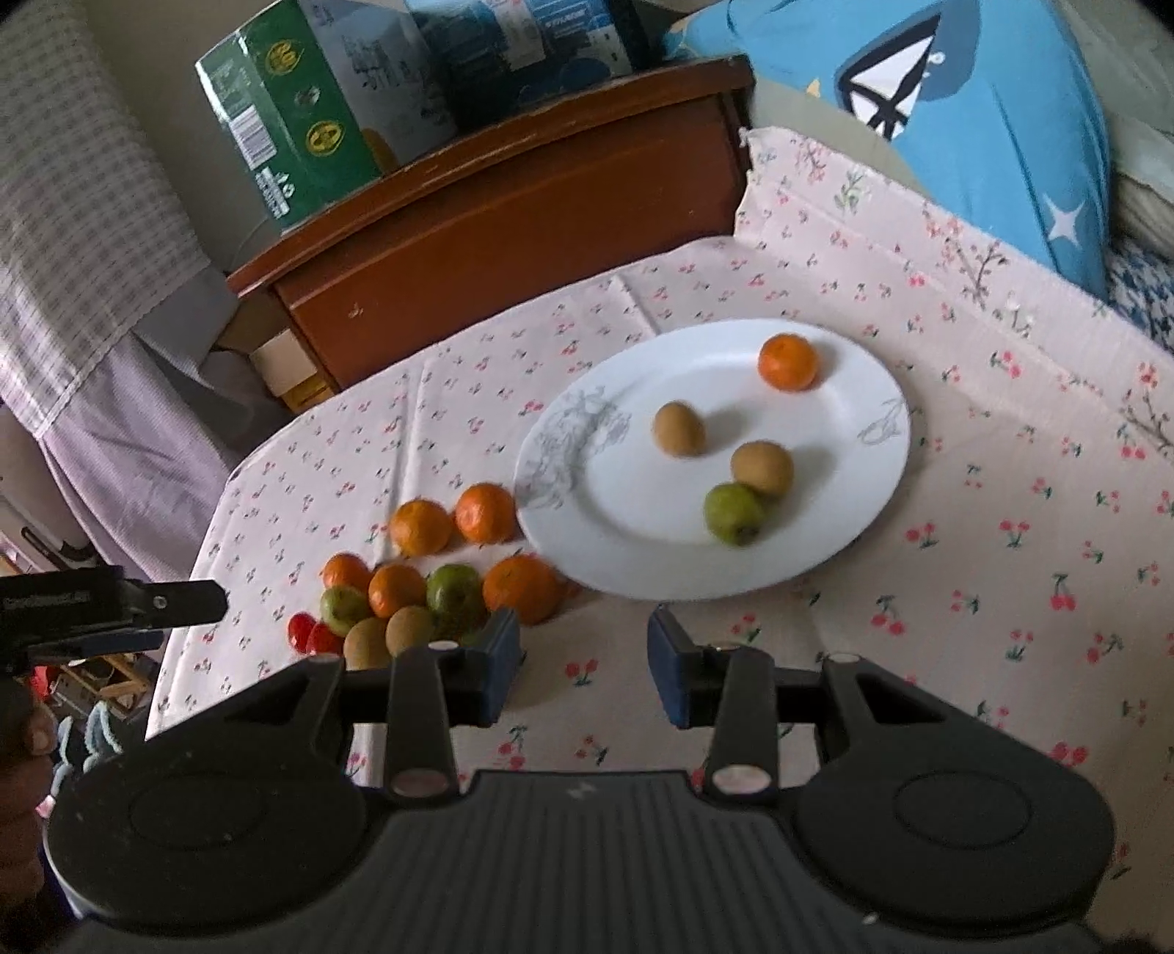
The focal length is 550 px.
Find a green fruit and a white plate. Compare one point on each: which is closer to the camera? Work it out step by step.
Green fruit: pixel (734, 514), depth ≈ 21.5 cm
White plate: pixel (630, 529), depth ≈ 25.6 cm
Depths: 21.5 < 25.6
Answer: green fruit
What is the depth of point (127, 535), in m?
0.565
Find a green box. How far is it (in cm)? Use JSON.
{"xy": [308, 124], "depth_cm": 33.0}
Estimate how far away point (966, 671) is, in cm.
15.1
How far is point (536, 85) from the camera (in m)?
0.520
